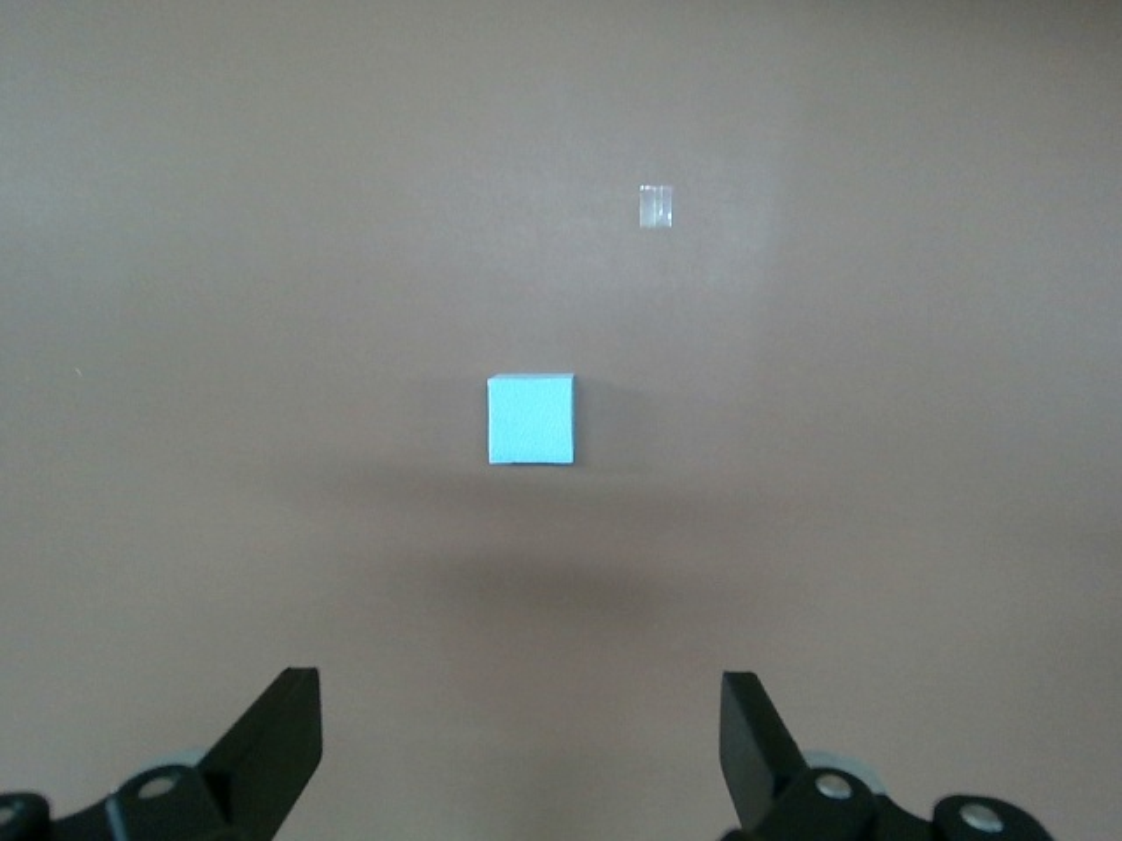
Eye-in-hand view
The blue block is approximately 0.06 m in width.
